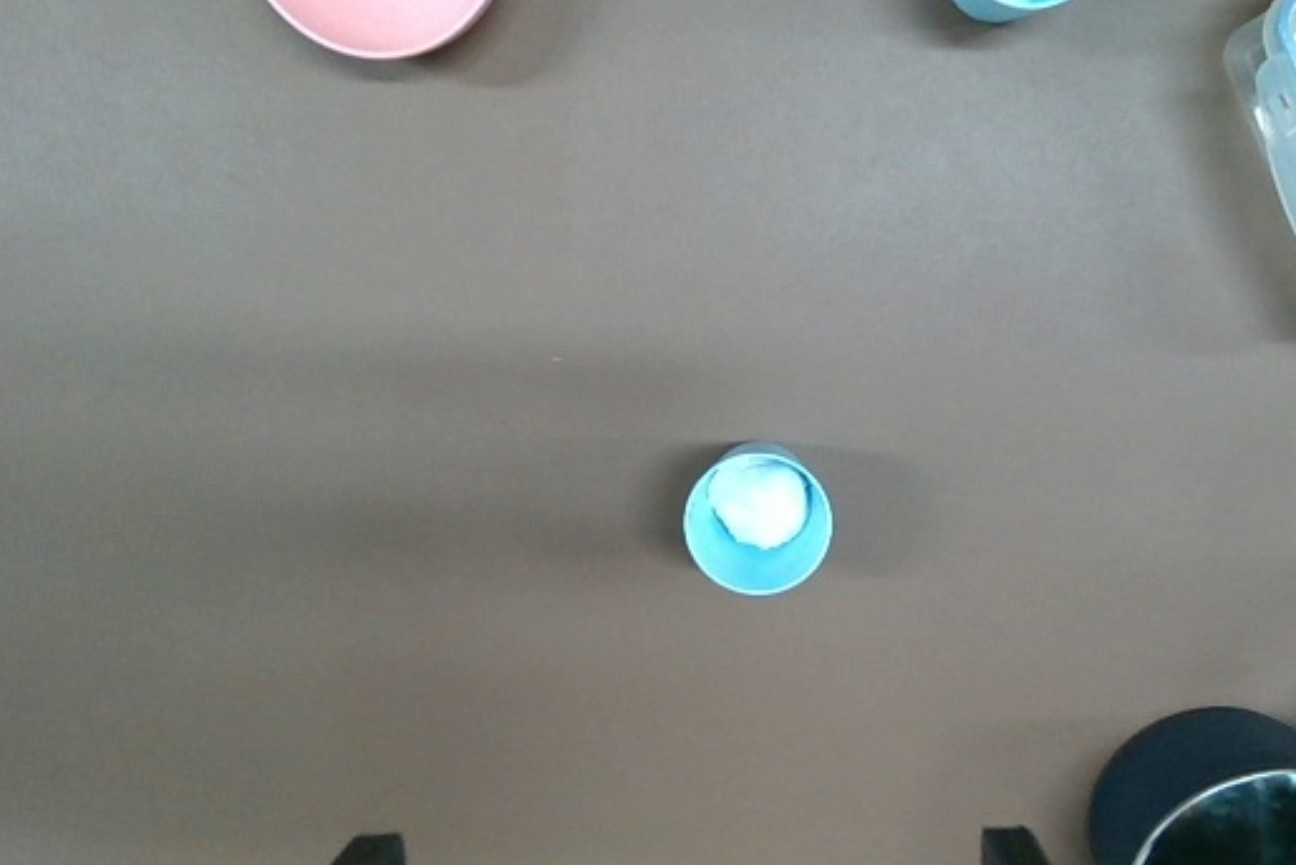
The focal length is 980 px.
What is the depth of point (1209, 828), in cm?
59.6
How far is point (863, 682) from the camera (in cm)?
61.3
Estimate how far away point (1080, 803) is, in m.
0.631
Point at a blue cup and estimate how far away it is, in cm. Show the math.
Pixel: (752, 571)
Edge pixels: (707, 574), (809, 472)
Apparent span = sqrt((809 - 707)**2 + (574 - 472)**2) = 144 px
True span ~ 8.5 cm
Distance from the camera = focal length * true span / apparent span = 980 * 8.5 / 144 = 57.8 cm
